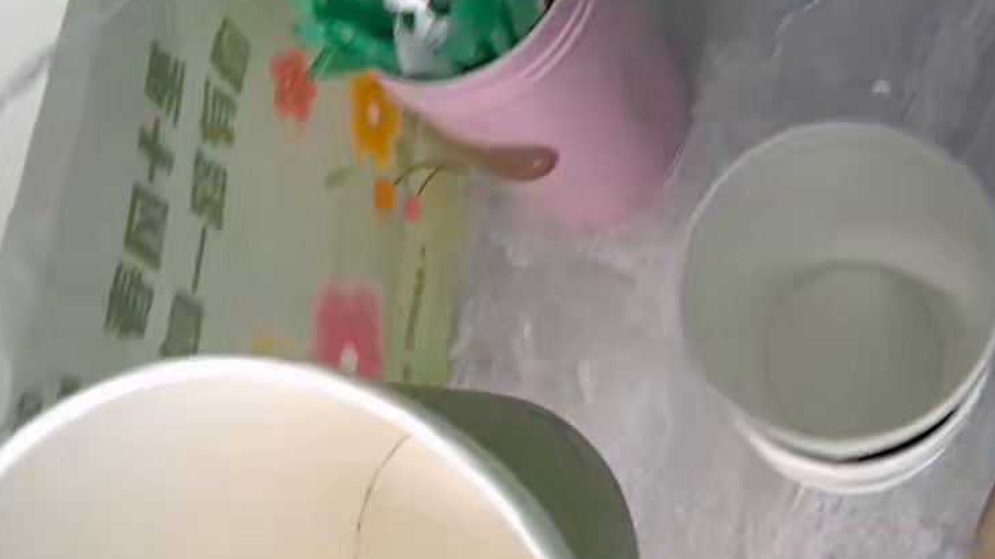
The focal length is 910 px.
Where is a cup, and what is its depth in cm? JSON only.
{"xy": [571, 114], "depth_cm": 36.9}
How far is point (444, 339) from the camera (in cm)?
46.6
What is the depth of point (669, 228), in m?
0.453
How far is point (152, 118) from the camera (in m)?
0.279
